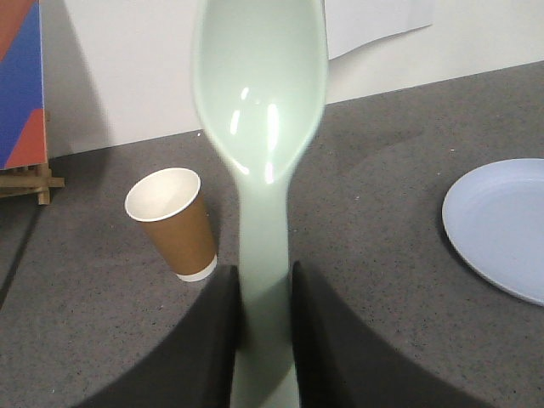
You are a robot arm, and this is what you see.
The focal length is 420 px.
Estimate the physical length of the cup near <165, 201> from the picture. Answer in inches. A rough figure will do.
6 inches
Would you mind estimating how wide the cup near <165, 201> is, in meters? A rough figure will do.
0.07 meters
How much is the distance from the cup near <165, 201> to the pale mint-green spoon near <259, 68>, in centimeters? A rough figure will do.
42 centimeters
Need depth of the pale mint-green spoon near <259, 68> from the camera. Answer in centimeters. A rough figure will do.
13 centimeters
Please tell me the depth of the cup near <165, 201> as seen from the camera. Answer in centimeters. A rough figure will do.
53 centimeters
